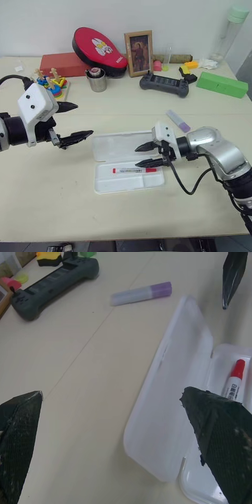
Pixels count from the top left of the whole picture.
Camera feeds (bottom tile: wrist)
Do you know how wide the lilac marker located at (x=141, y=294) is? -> approx. 2.6 cm
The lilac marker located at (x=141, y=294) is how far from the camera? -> approx. 37.9 cm
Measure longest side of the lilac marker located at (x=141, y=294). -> approx. 11.1 cm
